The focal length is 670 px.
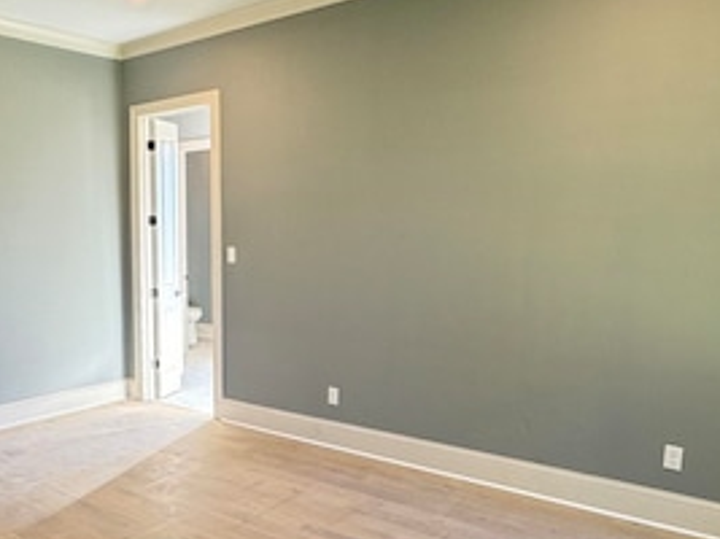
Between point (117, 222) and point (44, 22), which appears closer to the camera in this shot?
point (44, 22)

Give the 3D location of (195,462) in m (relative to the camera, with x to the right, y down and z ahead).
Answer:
(-1.04, 1.20, 3.96)

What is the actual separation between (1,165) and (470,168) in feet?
10.1

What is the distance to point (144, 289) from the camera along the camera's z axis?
210 inches

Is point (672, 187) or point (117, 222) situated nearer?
point (672, 187)

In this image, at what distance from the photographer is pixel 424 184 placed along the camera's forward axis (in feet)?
13.5

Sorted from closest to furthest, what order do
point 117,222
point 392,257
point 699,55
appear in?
point 699,55 → point 392,257 → point 117,222

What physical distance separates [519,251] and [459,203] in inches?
16.3

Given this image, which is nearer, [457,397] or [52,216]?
[457,397]

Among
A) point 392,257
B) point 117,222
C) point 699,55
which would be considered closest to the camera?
point 699,55

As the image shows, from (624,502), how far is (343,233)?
6.78ft

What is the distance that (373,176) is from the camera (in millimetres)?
4255

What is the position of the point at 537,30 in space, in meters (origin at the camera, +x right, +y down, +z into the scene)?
(0.79, -1.16, 3.79)

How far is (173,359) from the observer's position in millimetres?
5643

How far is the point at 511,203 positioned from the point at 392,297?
842 mm

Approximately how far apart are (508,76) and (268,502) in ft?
8.31

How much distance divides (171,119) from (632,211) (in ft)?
11.6

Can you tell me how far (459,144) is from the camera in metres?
4.00

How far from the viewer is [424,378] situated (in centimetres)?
412

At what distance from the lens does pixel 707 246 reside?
11.4 ft

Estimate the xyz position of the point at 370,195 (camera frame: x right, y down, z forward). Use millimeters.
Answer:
(-4, -432, 4267)

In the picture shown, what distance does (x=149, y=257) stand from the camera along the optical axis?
17.6ft

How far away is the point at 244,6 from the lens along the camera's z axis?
179 inches
